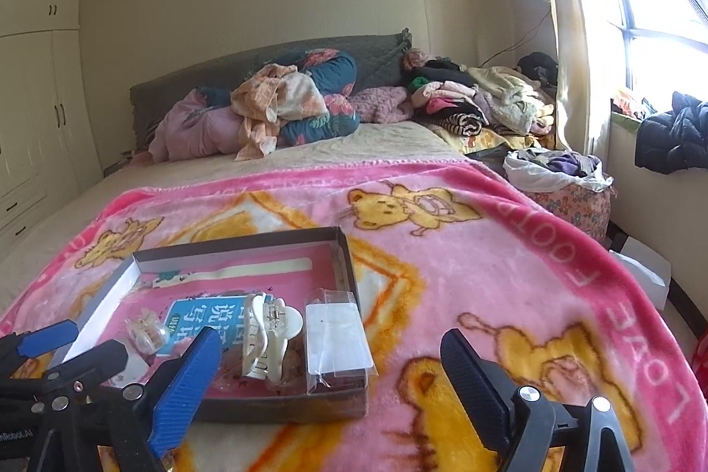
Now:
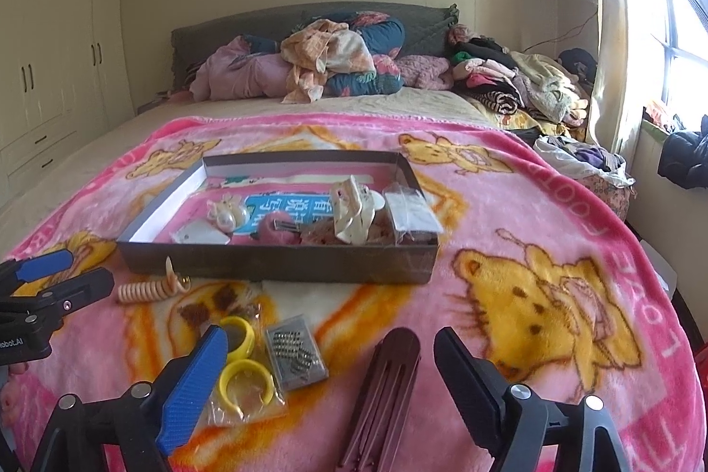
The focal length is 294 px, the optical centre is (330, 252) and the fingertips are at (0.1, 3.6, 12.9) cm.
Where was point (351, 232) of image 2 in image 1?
[262, 370]
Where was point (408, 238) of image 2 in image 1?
[322, 385]
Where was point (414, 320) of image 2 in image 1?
out of view
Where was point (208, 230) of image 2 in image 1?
[129, 354]
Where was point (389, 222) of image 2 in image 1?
[304, 357]
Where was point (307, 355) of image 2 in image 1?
out of view
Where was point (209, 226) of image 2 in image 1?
[130, 348]
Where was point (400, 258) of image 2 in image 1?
[318, 404]
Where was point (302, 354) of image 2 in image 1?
out of view
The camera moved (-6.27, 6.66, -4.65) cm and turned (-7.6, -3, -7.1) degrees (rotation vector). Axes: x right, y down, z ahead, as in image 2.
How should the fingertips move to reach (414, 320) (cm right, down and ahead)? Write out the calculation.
Same point in image 1: out of view, so can't triangulate
Depth ≈ 20.7 cm
Right of the camera ≈ 6.2 cm
Down from the camera ≈ 5.0 cm
Offset = (right, down, depth) − fingertips = (6.2, 5.0, 20.7) − (0.1, 3.6, 12.9) = (6.1, 1.4, 7.8) cm
Would the fingertips close on that exact spot? no
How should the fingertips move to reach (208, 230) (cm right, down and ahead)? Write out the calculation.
Same point in image 1: (129, 354)
Lens distortion: too large to triangulate
Depth ≈ 28.6 cm
Right of the camera ≈ -12.7 cm
Down from the camera ≈ -2.3 cm
Offset = (right, down, depth) − fingertips = (-12.7, -2.3, 28.6) − (0.1, 3.6, 12.9) = (-12.8, -5.9, 15.7) cm
Would the fingertips close on that exact spot? no
